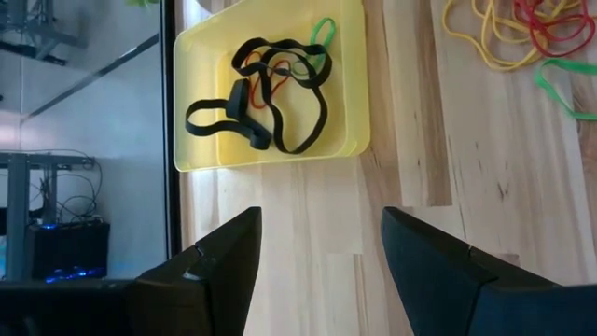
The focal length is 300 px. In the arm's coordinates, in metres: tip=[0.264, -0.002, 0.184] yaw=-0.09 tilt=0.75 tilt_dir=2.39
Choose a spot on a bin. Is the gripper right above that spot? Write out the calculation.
Bin: pixel (350, 84)
Spot straight below the gripper: (444, 206)
Offset right in the image ≈ -0.065 m
Offset up in the image ≈ 0.111 m
Image right, in the arm's axes = (cos(yaw), sin(yaw)) = (cos(-0.09), sin(-0.09)) = (0.996, -0.090)
Image up, in the arm's axes = (-sin(yaw), cos(yaw)) = (0.090, 0.996)
Move = offset right × image right + offset up × image up = -0.065 × (0.996, -0.090) + 0.111 × (0.090, 0.996) = (-0.055, 0.116) m
Target = tip + move = (0.264, -0.002) + (-0.055, 0.116) = (0.209, 0.114) m
Distance to move = √((-0.055)² + 0.116²) = 0.128 m
Lined up (within 0.02 m)? 0.128 ≥ 0.02, so no
